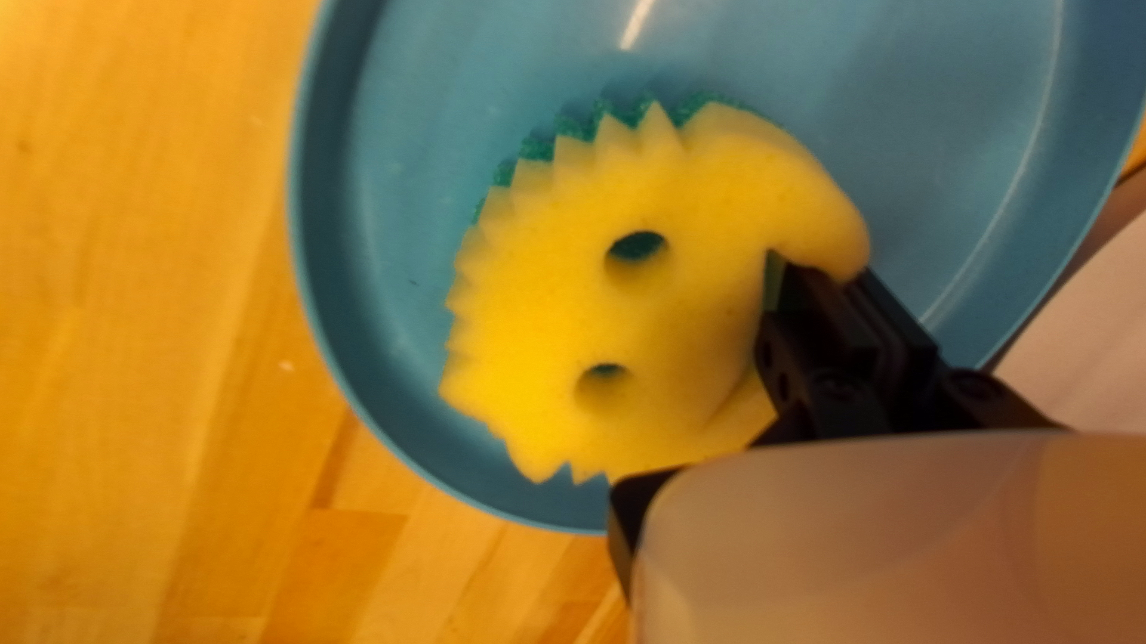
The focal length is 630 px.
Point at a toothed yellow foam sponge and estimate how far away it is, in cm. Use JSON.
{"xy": [606, 296], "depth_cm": 14.4}
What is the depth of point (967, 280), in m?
0.24
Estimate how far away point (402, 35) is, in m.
0.14
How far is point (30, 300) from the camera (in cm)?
15.2
